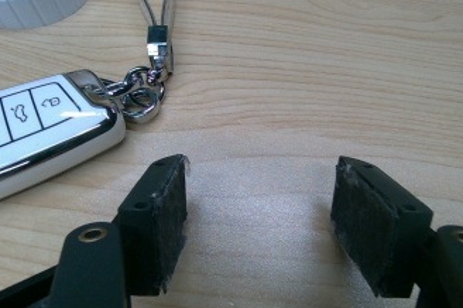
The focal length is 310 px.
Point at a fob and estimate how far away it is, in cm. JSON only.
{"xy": [23, 132], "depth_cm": 10.5}
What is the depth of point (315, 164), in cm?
12.0
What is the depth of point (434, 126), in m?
0.130
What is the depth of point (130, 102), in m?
0.125
